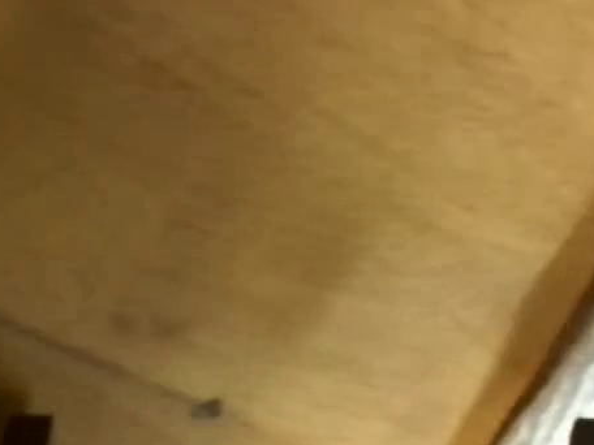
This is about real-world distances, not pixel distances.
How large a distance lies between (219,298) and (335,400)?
0.037 metres

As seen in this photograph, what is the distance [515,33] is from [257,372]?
73 mm

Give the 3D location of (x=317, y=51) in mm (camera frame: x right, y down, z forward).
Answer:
(3, -26, 155)

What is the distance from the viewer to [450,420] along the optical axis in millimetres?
204

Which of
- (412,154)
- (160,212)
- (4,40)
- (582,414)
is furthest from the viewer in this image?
(582,414)

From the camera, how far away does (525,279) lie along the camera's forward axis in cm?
19.8

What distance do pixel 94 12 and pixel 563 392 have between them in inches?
5.19

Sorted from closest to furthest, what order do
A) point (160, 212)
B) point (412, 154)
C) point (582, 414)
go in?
point (160, 212) < point (412, 154) < point (582, 414)

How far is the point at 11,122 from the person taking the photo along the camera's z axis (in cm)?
13.4

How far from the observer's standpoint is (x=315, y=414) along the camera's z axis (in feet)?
0.607

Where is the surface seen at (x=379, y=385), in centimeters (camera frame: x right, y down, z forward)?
(1.6, 3.2, 19.0)

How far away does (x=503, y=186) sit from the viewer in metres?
0.185

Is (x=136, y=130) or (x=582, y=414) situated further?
(x=582, y=414)

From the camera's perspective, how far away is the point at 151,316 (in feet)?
0.519

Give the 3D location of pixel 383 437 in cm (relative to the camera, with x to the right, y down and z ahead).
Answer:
(1.7, 4.4, 19.6)

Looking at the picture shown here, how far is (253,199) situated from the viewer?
160 millimetres

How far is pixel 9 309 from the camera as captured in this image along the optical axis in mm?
145

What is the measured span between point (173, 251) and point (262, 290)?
0.065ft

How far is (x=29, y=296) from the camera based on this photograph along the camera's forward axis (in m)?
0.146

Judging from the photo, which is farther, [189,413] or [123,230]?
[189,413]

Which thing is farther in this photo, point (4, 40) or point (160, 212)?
point (160, 212)

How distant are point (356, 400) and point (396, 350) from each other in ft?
0.040
